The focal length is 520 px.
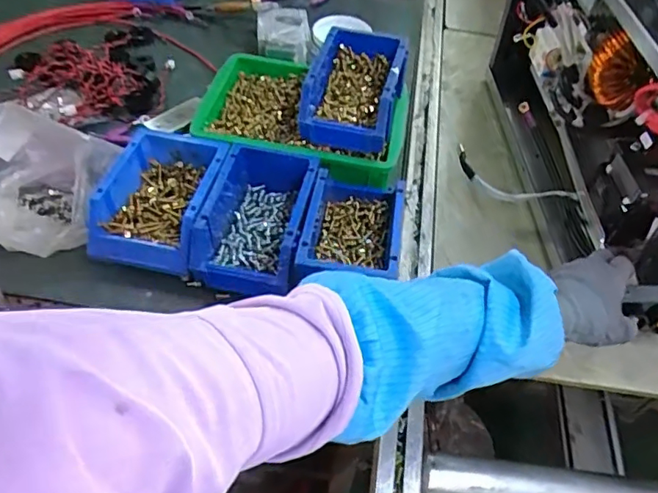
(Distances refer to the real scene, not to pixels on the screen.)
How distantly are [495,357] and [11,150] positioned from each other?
0.532m

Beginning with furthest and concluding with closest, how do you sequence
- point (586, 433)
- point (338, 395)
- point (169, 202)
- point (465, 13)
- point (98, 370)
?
point (465, 13)
point (586, 433)
point (169, 202)
point (338, 395)
point (98, 370)

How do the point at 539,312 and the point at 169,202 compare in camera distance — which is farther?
the point at 169,202

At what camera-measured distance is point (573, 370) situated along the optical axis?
536 mm

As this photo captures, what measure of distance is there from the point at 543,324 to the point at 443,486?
0.706ft

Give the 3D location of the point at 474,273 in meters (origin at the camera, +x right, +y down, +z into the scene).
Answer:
(0.116, 0.021, 0.409)

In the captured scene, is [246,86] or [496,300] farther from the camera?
[246,86]

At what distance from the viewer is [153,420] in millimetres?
193

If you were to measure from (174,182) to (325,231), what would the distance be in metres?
0.189

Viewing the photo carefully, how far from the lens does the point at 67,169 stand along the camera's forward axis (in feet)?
1.990

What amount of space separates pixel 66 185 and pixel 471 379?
0.506 metres

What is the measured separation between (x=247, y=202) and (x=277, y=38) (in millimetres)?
287

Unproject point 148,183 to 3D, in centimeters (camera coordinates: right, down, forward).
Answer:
(-20.9, -7.4, 62.6)

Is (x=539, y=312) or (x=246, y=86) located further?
(x=246, y=86)

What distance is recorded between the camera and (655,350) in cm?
56.3

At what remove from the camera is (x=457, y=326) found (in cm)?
36.0

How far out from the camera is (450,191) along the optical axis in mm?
720

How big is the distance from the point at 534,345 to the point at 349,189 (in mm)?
320

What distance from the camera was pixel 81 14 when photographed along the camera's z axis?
0.878 metres

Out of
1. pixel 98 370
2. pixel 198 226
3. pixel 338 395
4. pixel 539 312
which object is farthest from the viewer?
pixel 198 226

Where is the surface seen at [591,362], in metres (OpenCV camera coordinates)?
(0.282, 0.124, 0.540)

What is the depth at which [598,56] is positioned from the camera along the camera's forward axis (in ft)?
1.918

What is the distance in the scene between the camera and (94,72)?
70.9 cm
